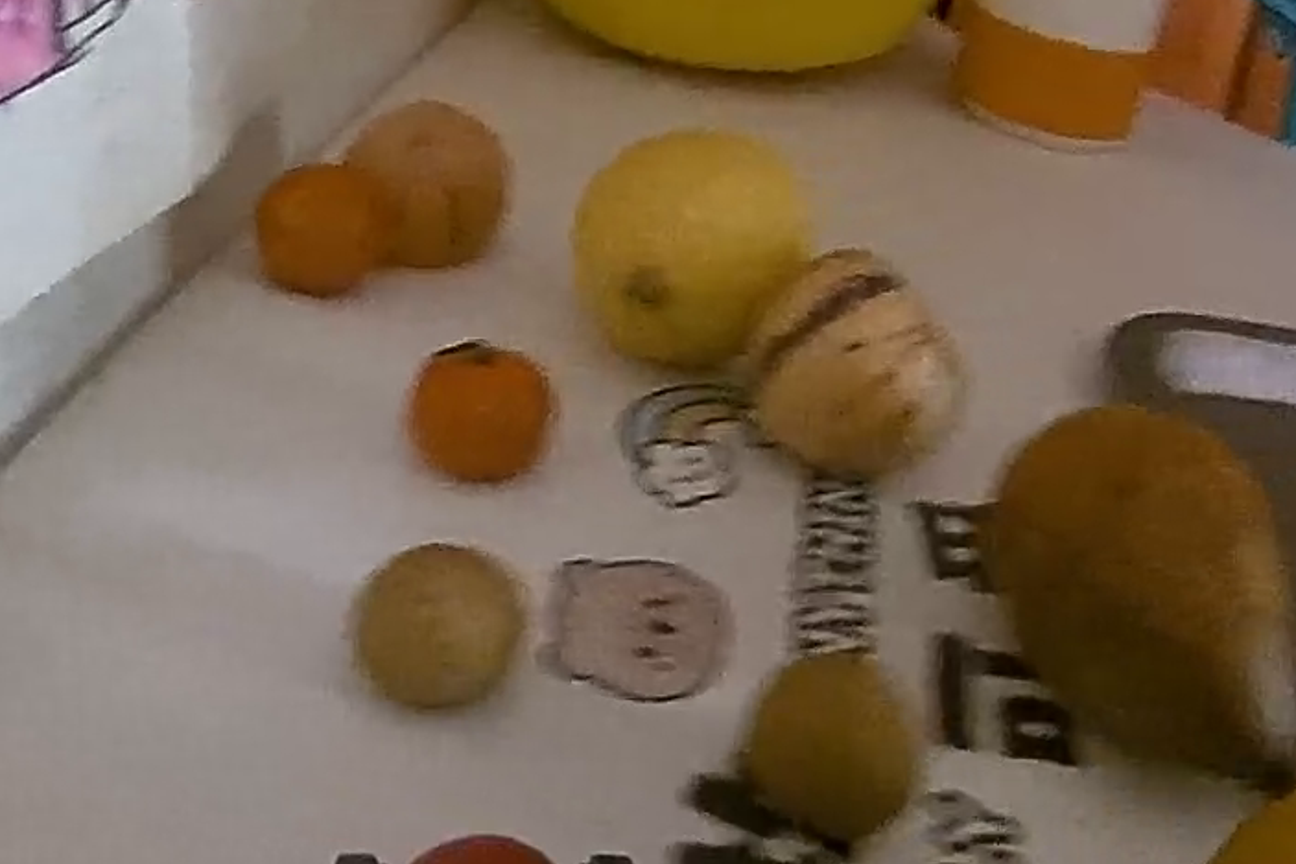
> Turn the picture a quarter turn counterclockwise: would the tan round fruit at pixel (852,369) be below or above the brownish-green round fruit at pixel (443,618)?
Above.
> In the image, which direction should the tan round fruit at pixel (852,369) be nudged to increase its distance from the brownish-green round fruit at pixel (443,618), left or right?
Right.
